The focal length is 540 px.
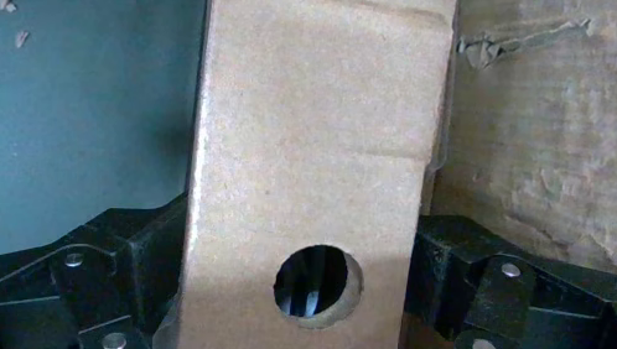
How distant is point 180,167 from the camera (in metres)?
0.268

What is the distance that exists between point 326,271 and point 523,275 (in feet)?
0.147

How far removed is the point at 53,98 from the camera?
0.796 feet

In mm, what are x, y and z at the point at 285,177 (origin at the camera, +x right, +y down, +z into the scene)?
(-6, 1, 121)

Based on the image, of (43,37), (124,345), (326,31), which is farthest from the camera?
(43,37)

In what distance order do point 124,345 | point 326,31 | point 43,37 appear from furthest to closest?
point 43,37 → point 326,31 → point 124,345

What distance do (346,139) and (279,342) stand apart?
49 mm

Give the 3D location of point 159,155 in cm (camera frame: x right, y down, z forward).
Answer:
(-7.5, -1.0, 26.3)

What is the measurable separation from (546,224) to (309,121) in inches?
2.48

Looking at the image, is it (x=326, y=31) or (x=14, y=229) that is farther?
(x=14, y=229)

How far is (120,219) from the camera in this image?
12.3 centimetres

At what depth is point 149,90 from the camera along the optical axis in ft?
0.835

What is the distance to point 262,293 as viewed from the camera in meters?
0.123

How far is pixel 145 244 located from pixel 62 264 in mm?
18

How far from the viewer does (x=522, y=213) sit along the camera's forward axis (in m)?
0.141

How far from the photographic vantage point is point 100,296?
0.310ft

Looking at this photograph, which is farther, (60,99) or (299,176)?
(60,99)

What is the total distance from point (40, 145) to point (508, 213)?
0.207 meters

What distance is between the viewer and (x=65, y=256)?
105 millimetres

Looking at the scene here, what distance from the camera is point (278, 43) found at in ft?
0.383

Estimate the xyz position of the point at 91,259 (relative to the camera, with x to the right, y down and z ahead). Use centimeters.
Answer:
(-4.4, 1.7, 10.5)

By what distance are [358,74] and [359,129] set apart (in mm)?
12

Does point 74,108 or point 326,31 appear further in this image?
point 74,108
